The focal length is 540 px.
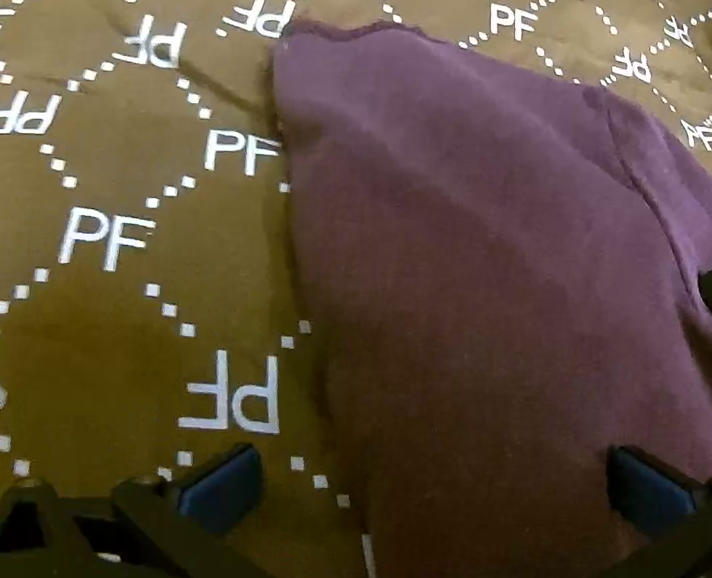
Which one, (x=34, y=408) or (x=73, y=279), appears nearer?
(x=34, y=408)

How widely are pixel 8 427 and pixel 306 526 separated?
96mm

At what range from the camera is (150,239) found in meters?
0.182

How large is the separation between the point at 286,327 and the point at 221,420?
4.1 centimetres

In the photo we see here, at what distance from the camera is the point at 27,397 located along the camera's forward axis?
138 millimetres

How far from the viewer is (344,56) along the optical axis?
0.762ft

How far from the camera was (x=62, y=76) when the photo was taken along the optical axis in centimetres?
19.9

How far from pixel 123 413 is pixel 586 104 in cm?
26.3

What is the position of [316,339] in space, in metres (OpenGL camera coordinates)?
(-0.014, -0.017, -0.183)

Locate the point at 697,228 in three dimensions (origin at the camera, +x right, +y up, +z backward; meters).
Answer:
(0.169, 0.033, -0.229)

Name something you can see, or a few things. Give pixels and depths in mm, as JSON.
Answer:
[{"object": "brown bedspread", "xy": [67, 103], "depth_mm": 196}]

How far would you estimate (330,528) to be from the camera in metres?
0.154

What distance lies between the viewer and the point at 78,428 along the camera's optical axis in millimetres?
140

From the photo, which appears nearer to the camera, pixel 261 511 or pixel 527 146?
pixel 261 511

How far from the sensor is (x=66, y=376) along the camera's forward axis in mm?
147

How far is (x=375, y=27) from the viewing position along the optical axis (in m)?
0.248

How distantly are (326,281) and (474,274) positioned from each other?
50 mm
